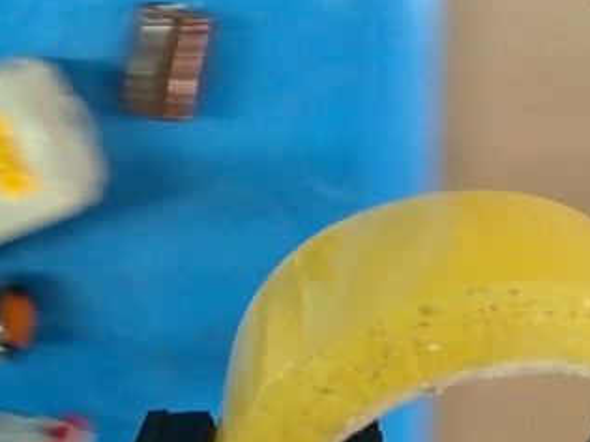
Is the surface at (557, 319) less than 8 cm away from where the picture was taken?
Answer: No.
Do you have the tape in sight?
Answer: Yes.
